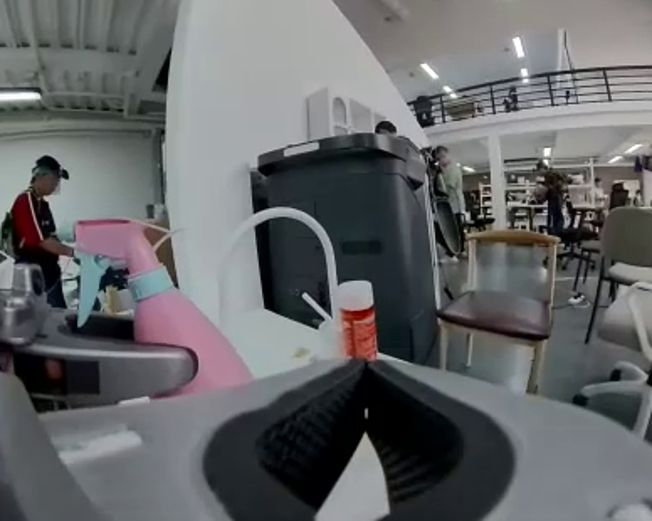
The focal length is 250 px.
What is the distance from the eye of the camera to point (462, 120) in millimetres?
4512

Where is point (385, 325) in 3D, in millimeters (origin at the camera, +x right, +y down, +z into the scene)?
(182, 203, 766)

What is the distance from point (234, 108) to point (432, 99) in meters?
5.96

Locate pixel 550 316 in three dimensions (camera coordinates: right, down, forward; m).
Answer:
(0.782, 0.220, 0.694)

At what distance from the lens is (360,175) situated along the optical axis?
2.302 ft

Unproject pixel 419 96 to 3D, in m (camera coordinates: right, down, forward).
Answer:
(2.214, -4.024, 5.208)

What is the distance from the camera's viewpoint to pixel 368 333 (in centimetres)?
42.8

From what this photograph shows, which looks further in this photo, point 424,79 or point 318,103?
point 424,79

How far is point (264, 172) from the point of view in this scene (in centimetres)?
87.2

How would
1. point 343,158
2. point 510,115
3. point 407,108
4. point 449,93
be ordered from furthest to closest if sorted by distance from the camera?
point 449,93 > point 510,115 > point 407,108 > point 343,158

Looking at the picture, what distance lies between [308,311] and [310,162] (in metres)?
0.50

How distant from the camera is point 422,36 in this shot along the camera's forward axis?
14.176ft

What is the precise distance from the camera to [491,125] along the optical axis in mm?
4195

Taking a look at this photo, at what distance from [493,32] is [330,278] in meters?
6.55

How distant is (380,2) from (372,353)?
6885mm

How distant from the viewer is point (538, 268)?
2.58 metres

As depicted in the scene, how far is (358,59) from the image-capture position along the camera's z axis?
2.41 metres

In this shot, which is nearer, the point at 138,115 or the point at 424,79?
the point at 138,115

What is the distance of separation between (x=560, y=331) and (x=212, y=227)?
2.02 m

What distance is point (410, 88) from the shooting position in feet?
17.14

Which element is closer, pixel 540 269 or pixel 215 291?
pixel 215 291

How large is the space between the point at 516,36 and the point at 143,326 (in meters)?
6.74

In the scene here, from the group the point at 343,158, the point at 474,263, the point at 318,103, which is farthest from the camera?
the point at 318,103
